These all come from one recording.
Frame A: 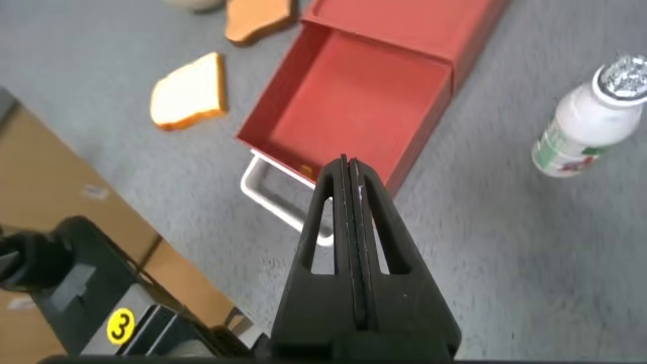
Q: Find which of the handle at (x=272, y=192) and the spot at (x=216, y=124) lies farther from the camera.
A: Probably the spot at (x=216, y=124).
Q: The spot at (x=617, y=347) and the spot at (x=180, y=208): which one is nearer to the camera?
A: The spot at (x=617, y=347) is in front.
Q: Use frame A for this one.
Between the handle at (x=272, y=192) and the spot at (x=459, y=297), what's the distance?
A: 0.252 m or so.
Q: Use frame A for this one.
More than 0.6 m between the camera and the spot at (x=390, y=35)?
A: no
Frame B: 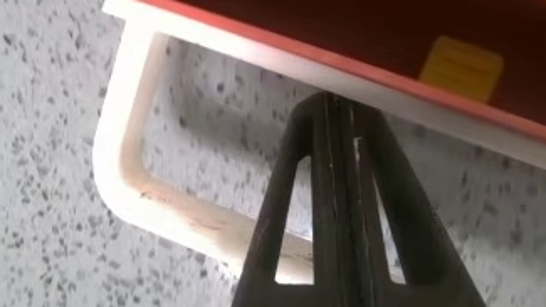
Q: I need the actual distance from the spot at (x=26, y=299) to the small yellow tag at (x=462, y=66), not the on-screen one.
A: approx 0.169 m
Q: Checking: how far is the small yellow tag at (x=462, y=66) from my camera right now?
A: I'd estimate 0.116 m.
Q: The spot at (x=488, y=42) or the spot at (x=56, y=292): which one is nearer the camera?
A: It's the spot at (x=488, y=42).
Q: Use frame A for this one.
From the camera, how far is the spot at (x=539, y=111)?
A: It's roughly 0.349 m from the lens.
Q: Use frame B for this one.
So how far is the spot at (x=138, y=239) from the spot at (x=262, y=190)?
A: Roughly 0.047 m in a straight line.
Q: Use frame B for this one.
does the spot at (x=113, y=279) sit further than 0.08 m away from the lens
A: yes
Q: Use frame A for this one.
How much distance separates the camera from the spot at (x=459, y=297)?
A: 0.327 m, roughly.
